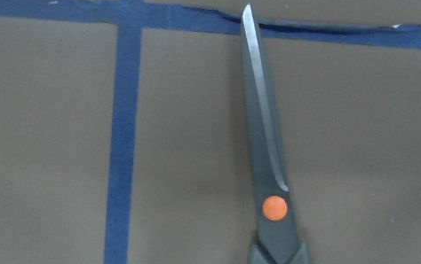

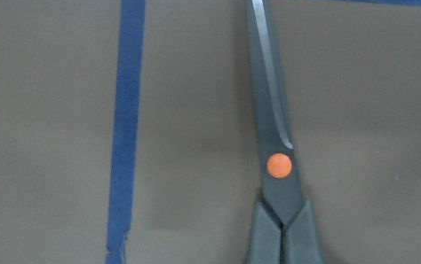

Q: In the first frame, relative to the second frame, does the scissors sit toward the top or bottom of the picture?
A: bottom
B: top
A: A
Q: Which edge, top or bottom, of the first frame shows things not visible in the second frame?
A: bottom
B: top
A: B
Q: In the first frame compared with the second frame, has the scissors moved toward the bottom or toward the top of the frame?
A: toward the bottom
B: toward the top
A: A
